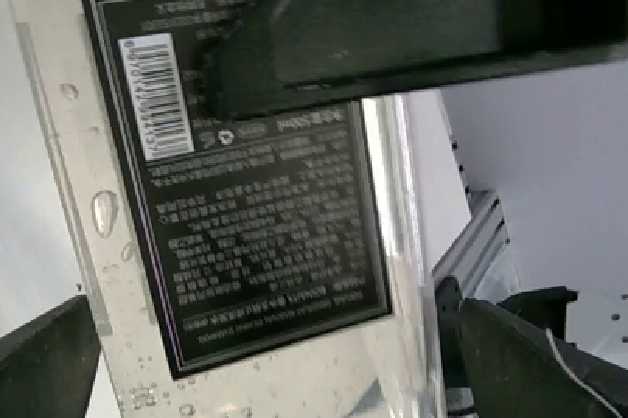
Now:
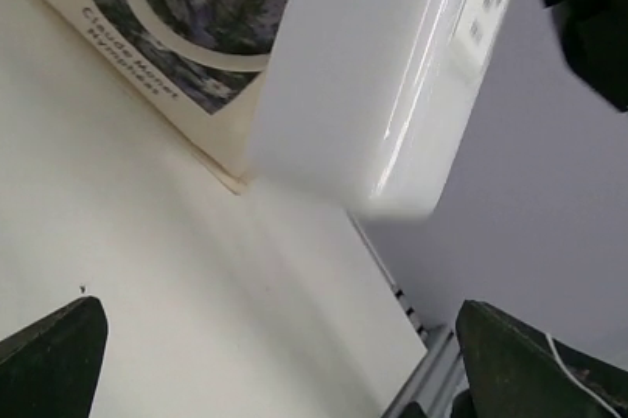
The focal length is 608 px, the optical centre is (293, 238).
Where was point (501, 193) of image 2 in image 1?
hidden
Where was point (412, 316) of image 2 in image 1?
[462, 173]
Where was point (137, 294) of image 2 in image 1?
hidden
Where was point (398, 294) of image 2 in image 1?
[454, 146]
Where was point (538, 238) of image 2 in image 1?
out of view
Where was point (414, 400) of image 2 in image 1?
[451, 273]
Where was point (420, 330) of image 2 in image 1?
[467, 191]
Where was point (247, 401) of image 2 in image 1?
hidden
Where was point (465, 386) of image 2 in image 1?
[498, 261]
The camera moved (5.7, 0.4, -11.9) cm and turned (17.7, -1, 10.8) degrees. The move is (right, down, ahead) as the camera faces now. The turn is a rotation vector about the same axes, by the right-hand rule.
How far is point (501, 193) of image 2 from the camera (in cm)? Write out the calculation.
In image 1: hidden, so can't triangulate
Depth by eye ≈ 81.7 cm
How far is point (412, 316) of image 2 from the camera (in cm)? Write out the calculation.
In image 1: (462, 173)
Lens distortion: small
Corrected for the turn = (462, 173) rotated by (-17.7, 1, -10.8) degrees = (477, 329)
Disparity in x = 477 - 412 = 65 px
Pixels from centre = 477 - 293 = 184 px
Depth = (focal length × move right - pixels from centre × move ahead) / disparity = (608 × 5.7 - 184 × (-11.9)) / 65 = (3465.6 - (-2189.6)) / 65 = 5655.2 / 65 = 87.0 cm
